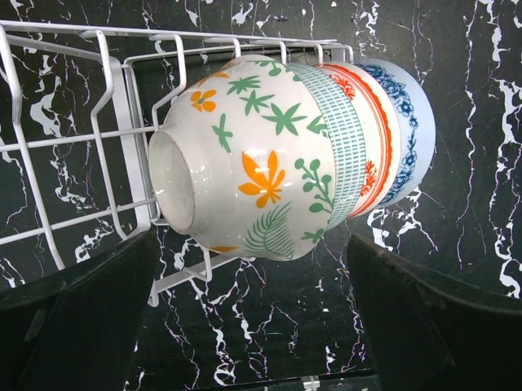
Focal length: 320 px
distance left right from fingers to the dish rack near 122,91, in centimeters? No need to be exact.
My estimate is 12 cm to the left.

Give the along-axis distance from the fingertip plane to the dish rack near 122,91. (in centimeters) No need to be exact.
About 17 cm, forward only.

